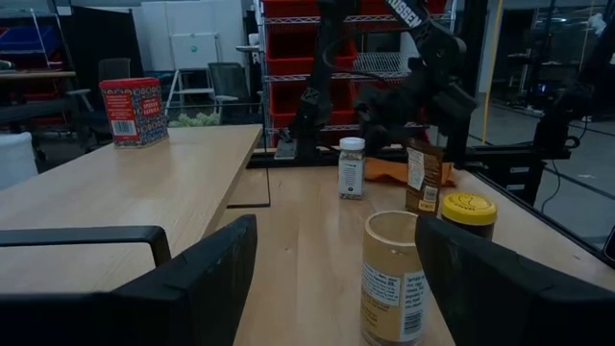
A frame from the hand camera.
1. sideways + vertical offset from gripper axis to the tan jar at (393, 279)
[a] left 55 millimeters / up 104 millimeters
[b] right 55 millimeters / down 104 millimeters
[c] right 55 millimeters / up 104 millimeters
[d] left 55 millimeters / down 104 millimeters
b
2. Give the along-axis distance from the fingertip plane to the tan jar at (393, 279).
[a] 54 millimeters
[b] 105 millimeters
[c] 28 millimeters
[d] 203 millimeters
b
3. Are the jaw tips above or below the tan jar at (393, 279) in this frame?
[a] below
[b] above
b
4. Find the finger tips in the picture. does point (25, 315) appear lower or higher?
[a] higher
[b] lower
b
